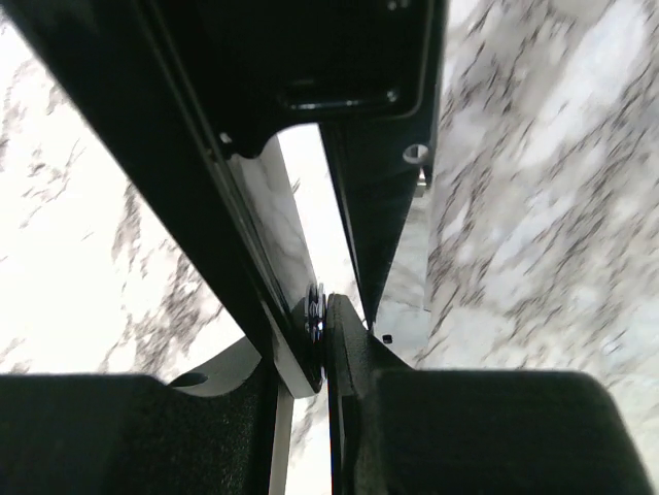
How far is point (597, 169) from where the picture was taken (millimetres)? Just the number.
169

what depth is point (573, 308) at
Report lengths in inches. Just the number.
7.0

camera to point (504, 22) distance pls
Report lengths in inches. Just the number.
6.9

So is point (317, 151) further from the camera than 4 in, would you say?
Yes

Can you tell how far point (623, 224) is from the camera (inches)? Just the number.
6.6

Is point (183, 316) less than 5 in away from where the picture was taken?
No

